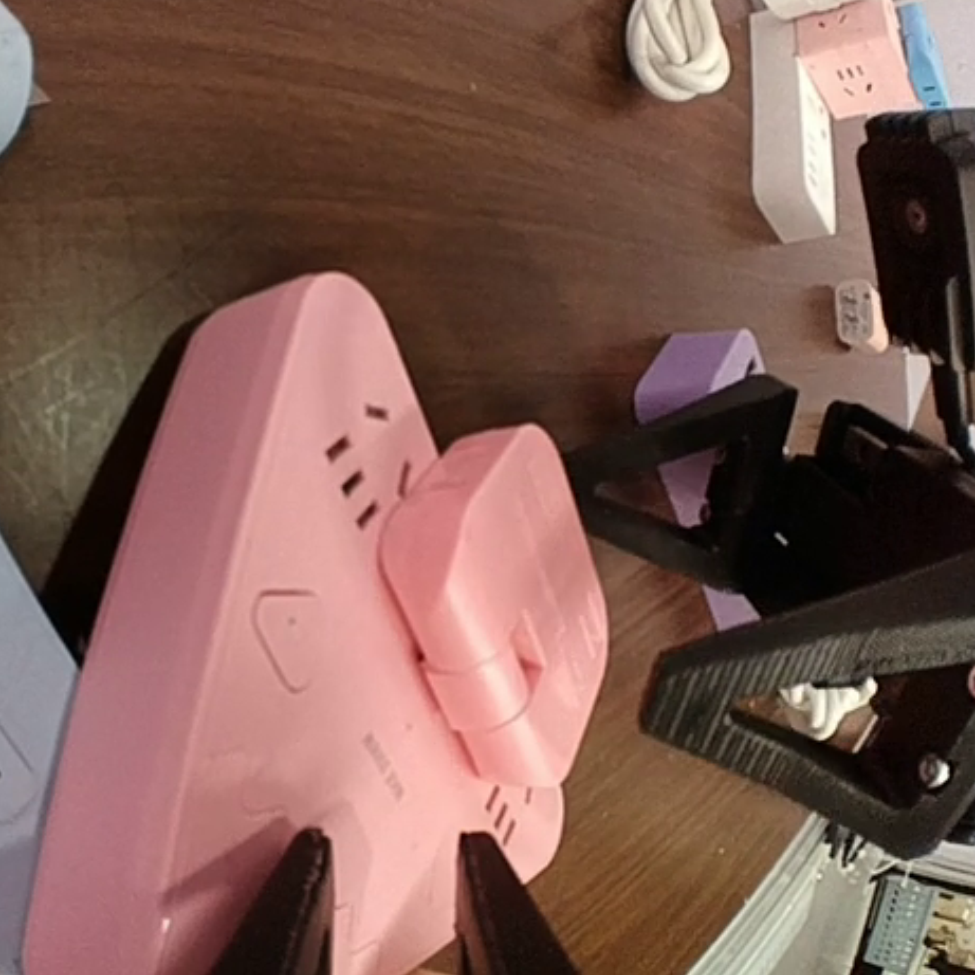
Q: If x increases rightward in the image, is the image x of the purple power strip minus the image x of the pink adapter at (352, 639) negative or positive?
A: positive
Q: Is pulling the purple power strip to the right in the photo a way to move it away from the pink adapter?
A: yes
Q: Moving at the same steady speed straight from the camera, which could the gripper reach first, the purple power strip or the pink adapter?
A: the pink adapter
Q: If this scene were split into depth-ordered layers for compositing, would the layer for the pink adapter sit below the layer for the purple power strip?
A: no
